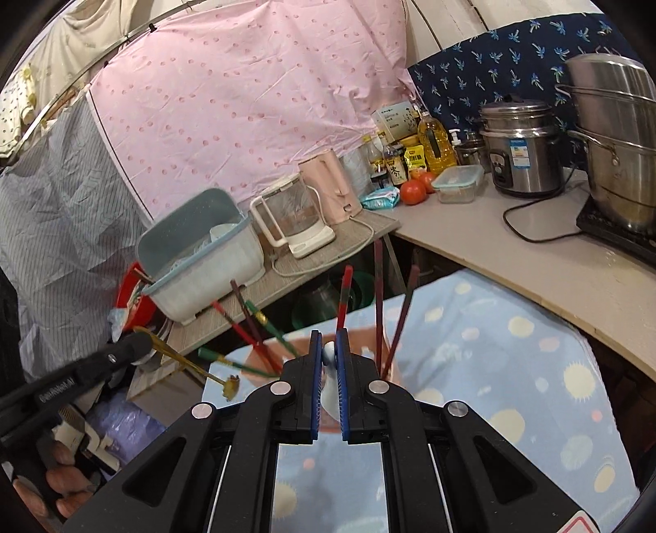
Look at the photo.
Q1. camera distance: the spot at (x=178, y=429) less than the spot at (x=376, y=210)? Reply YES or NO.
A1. YES

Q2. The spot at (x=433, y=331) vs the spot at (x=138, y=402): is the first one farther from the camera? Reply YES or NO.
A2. NO

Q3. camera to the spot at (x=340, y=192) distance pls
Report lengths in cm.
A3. Roughly 78.5 centimetres from the viewpoint.

